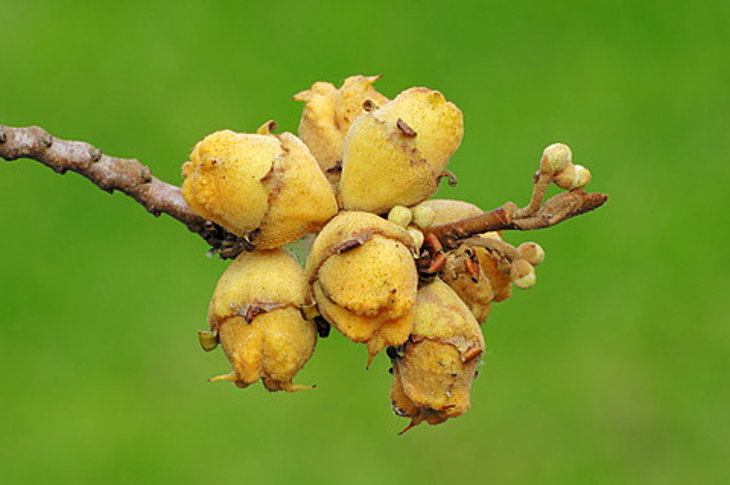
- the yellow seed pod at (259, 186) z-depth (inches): 5.5
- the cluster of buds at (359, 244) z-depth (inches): 5.4
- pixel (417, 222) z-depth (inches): 5.7
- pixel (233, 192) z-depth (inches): 5.5
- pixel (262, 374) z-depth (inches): 5.6
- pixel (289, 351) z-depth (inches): 5.5
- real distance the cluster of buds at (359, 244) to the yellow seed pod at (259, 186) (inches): 0.4
